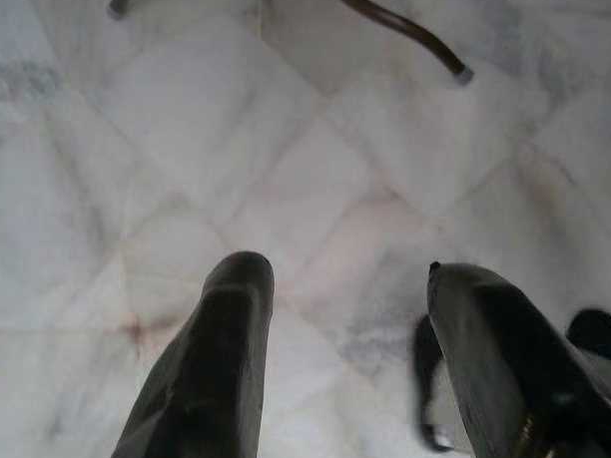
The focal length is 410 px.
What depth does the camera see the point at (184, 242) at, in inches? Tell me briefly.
The camera is separated from the point at (184, 242) by 27.5 inches.
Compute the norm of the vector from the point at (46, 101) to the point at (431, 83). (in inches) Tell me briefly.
The distance separating the point at (46, 101) and the point at (431, 83) is roughly 27.6 inches.
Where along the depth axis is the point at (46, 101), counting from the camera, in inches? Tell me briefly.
The point at (46, 101) has a depth from the camera of 30.2 inches.
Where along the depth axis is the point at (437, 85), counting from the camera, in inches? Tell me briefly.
Looking through the camera, the point at (437, 85) is about 26.6 inches away.
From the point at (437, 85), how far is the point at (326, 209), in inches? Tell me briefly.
The estimated distance from the point at (326, 209) to the point at (437, 85) is 11.0 inches.
